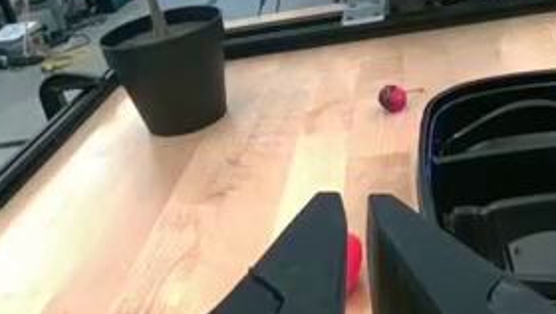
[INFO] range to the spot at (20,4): 508.1 cm
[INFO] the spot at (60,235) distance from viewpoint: 50.1 cm
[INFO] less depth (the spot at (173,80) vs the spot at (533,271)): the spot at (533,271)
